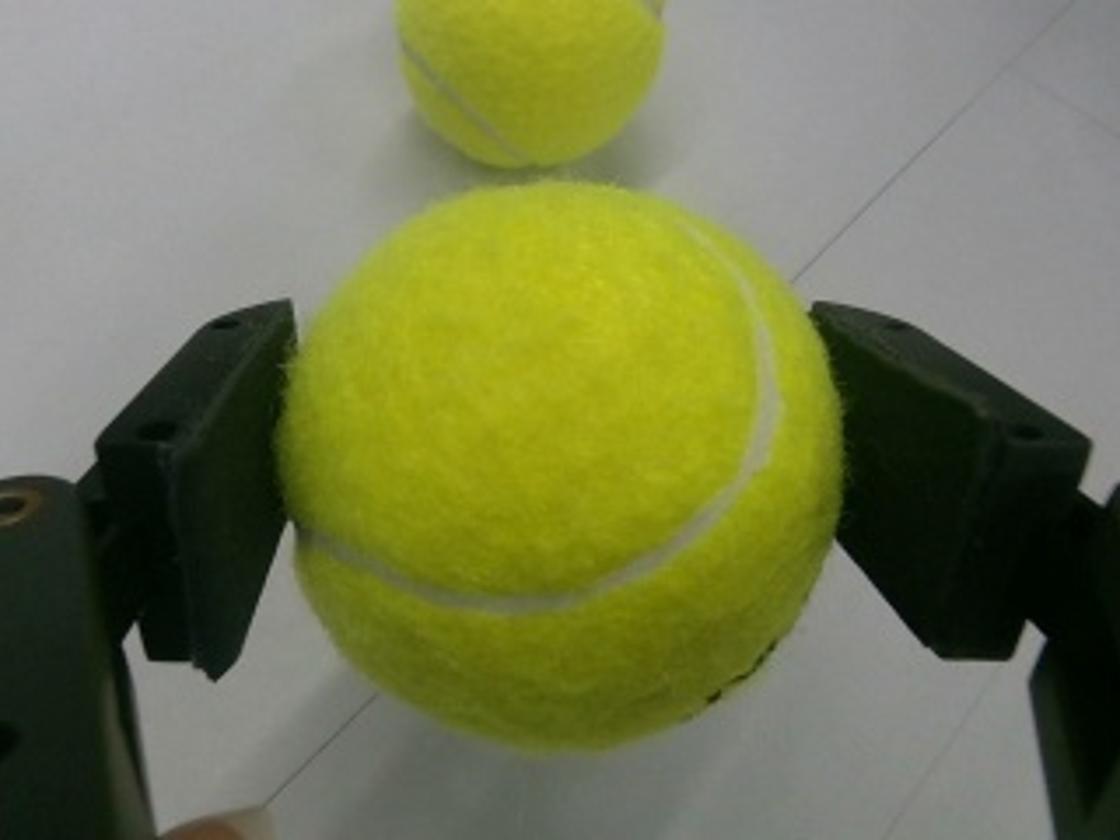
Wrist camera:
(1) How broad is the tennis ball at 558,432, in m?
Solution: ~0.065 m
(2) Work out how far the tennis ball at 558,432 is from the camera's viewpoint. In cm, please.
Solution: ~7.6 cm
